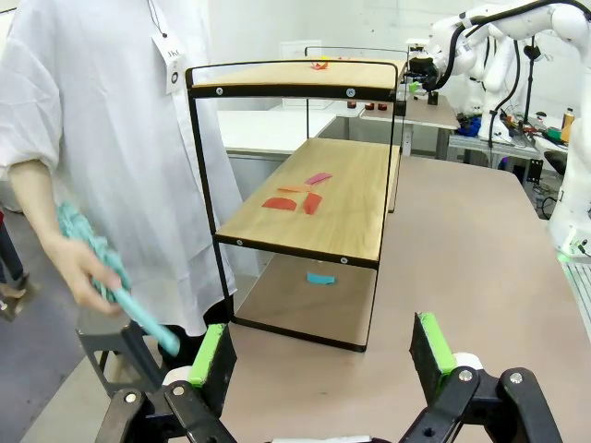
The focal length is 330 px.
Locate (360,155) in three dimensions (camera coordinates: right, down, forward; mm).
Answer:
(115, -137, 622)

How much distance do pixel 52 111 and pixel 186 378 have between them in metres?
0.463

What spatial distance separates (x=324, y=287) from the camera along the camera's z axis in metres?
0.557

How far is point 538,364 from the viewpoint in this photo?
378mm

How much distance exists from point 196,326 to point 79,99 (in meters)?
0.494

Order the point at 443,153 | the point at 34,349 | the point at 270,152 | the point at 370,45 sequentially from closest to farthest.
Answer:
1. the point at 270,152
2. the point at 34,349
3. the point at 443,153
4. the point at 370,45

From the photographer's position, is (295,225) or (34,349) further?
(34,349)

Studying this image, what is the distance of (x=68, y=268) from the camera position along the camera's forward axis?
1.223ft

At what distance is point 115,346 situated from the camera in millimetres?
1037

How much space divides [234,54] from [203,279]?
5.870 ft

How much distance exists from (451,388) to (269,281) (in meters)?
0.508

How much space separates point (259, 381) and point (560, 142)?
2.405 metres

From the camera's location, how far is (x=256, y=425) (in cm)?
35.1

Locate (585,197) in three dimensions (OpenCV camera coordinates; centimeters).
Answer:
(81.9, -8.5, 70.7)

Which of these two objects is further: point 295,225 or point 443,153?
point 443,153

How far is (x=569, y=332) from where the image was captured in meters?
0.412

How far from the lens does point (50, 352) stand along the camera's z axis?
52.15 inches

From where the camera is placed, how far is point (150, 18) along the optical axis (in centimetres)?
43.3

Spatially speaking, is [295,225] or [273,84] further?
[295,225]

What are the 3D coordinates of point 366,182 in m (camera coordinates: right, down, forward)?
(0.105, -0.072, 0.523)

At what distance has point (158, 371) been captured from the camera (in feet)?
3.763

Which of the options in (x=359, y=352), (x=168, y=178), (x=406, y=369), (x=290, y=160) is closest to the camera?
(x=406, y=369)

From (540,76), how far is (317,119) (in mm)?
2734
